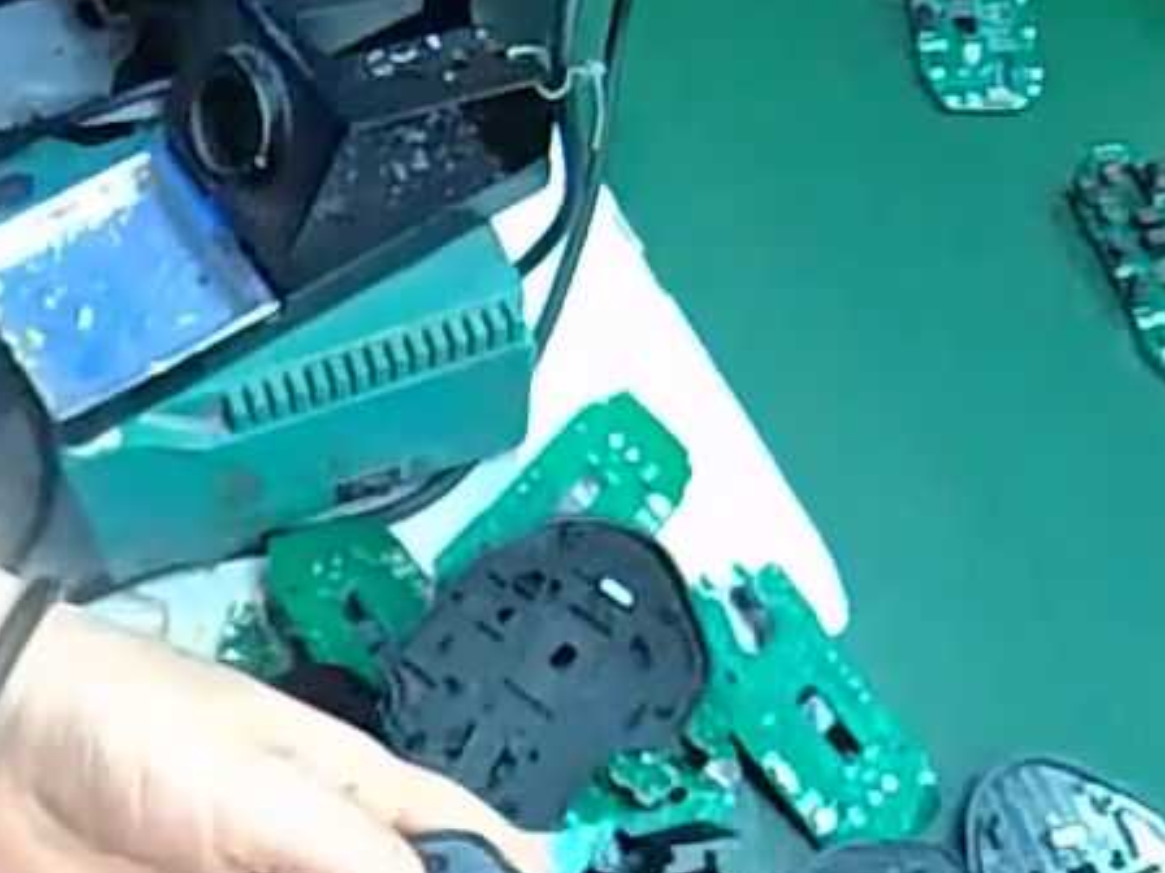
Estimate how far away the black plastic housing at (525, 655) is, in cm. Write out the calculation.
Edge pixels: (406, 761), (674, 564)
True span ≈ 9.7 cm
Apparent span = √((674 - 406)² + (761 - 564)²) = 333 px
Focal length ≈ 1570 px
Distance = focal length · true span / apparent span = 1570 · 9.7 / 333 = 45.7 cm
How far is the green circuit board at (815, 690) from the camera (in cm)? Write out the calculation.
Edge pixels: (703, 579), (894, 839)
True span ≈ 9.7 cm
Apparent span = √((894 - 703)² + (839 - 579)²) = 323 px
Distance = focal length · true span / apparent span = 1570 · 9.7 / 323 = 47.1 cm
